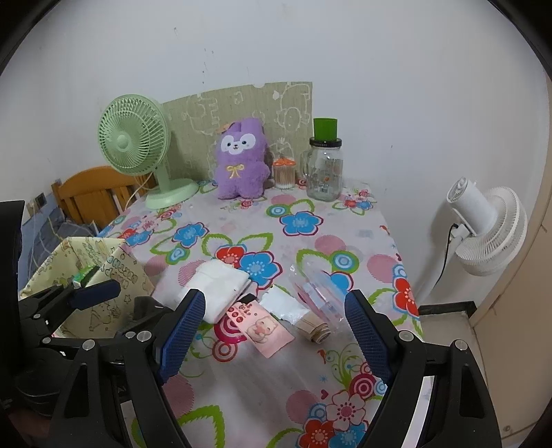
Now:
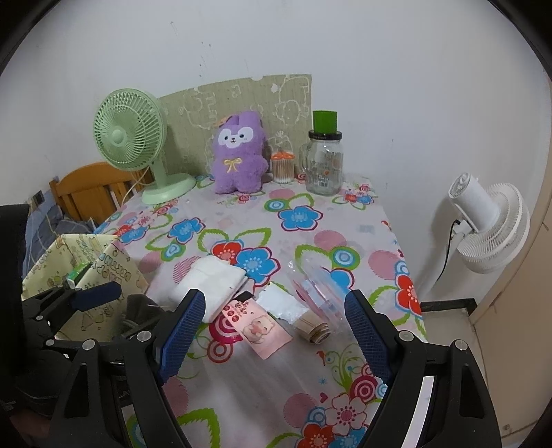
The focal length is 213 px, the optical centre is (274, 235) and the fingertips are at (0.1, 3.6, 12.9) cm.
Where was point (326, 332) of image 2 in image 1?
[326, 332]
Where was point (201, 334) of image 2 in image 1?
[206, 335]
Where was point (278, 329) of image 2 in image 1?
[281, 329]
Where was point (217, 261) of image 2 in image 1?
[221, 265]
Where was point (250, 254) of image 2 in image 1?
[253, 258]
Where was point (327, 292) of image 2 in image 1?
[327, 294]
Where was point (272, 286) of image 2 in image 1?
[274, 289]
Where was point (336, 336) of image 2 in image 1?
[336, 336]
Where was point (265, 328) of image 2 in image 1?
[268, 329]
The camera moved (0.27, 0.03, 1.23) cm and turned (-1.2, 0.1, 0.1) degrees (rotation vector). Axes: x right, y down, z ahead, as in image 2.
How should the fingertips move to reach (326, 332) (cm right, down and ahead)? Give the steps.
In image 1: (326, 332)
Lens distortion: small
Without the rotation = (326, 332) rotated by (1.2, -0.1, -0.1) degrees = (325, 327)
Parallax in y = 327 - 332 = -5 px, too small to triangulate
Depth ~ 19.6 cm
Right of the camera ~ 5.3 cm
Down from the camera ~ 9.8 cm
From the fingertips = (right, down, depth) - fingertips = (5.3, 9.8, 19.6) - (0.1, 3.6, 12.9) = (5.2, 6.2, 6.7) cm
Between the fingers? no
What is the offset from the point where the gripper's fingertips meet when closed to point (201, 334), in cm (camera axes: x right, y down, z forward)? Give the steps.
In image 1: (206, 335)
Lens distortion: too large to triangulate
Depth ~ 21.7 cm
Right of the camera ~ -8.4 cm
Down from the camera ~ 11.4 cm
From the fingertips = (right, down, depth) - fingertips = (-8.4, 11.4, 21.7) - (0.1, 3.6, 12.9) = (-8.5, 7.8, 8.8) cm
Between the fingers? no
